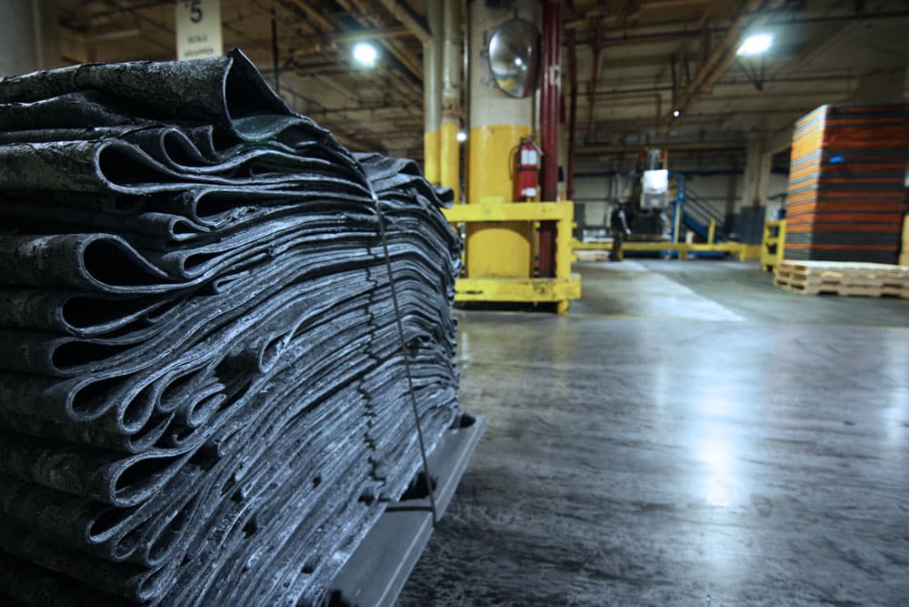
will need to grip the yellow support column near column 496, row 190, how wide is it
[m] Tell me briefly. -> Around 0.54 m, I'd say.
Does the width of the red fire extinguisher near column 526, row 169 exceed 0.11 m? Write 1 for yes and 0 for no. -> 1
Guess how far the convex safety mirror near column 515, row 57 is from the lens. [m] Answer in a sentence. -> That's 4.38 m.
Longest visible extent of the convex safety mirror near column 515, row 57 (m)? Answer in a sentence. -> I'd put the convex safety mirror near column 515, row 57 at 0.61 m.
